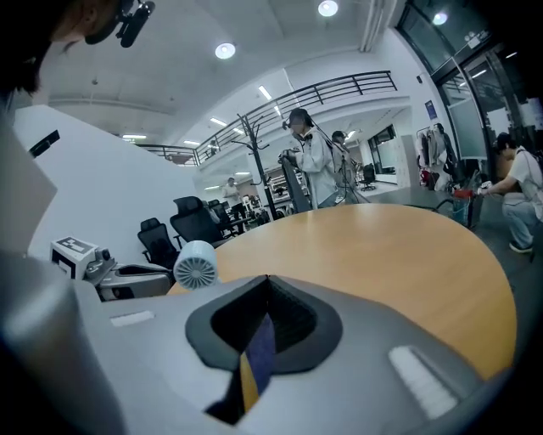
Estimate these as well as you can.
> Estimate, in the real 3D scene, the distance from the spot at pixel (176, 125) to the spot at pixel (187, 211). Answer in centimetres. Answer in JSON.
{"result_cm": 533.3}
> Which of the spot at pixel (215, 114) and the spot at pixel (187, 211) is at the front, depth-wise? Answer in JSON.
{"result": "spot at pixel (187, 211)"}
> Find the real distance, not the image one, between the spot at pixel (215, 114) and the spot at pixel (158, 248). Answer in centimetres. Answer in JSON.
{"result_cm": 516.3}
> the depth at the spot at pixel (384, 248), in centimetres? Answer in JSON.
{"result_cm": 24.6}
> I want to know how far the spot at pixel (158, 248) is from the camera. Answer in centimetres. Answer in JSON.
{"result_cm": 158.9}
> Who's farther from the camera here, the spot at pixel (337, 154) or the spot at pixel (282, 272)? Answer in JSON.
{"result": "spot at pixel (337, 154)"}
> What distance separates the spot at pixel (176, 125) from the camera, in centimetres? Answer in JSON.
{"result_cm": 373.8}
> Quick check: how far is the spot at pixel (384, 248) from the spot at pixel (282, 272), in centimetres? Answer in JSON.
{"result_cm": 26.6}
